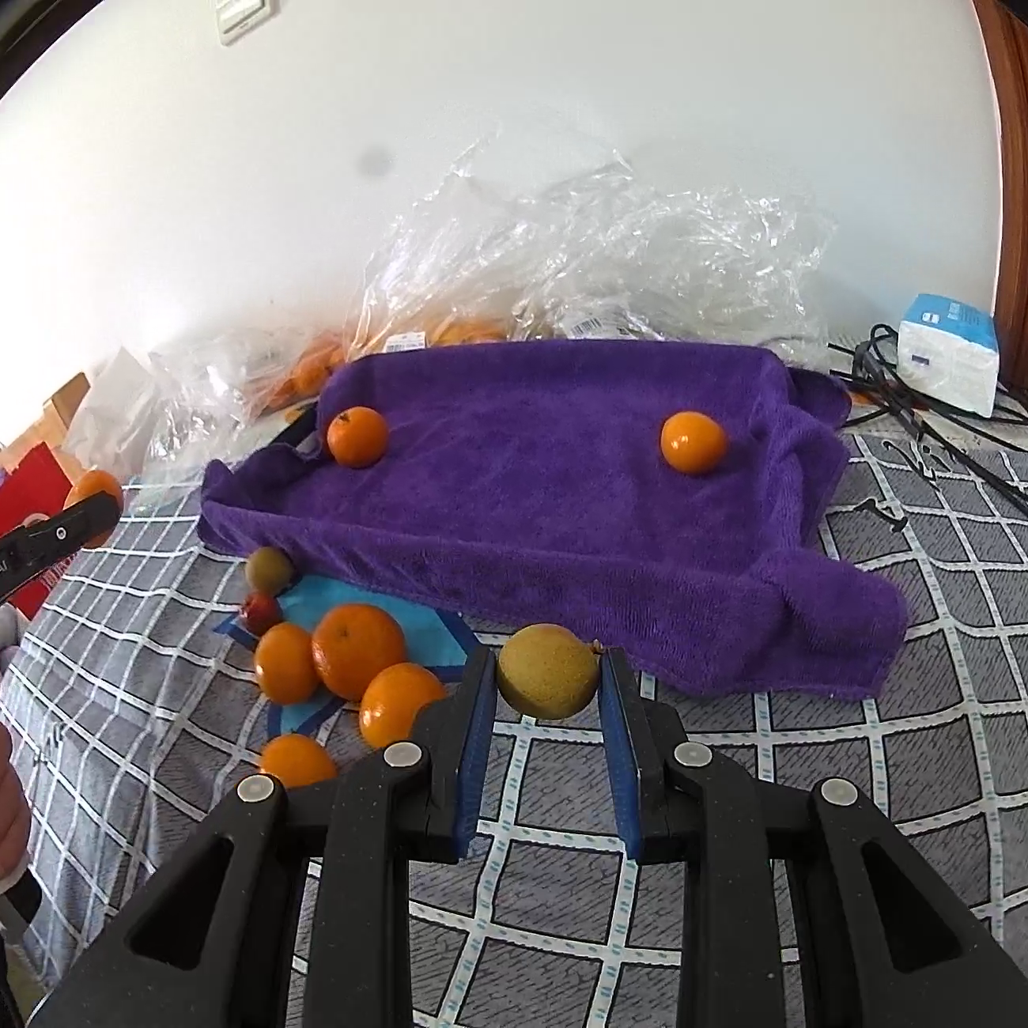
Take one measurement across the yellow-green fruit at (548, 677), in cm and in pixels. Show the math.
Physical size ≈ 2.3 cm
Endpoints: (548, 624), (548, 719)
Size in the image = 719 - 624 = 95 px
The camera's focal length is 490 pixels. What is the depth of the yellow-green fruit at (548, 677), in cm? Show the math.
Depth = focal length × physical size / size in the image = 490 × 2.3 / 95 = 11.9 cm
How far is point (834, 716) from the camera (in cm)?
14.4
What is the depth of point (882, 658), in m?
0.144
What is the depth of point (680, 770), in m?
0.072
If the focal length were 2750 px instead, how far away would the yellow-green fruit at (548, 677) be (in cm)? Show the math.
Depth = focal length × physical size / size in the image = 2750 × 2.3 / 95 = 66.6 cm
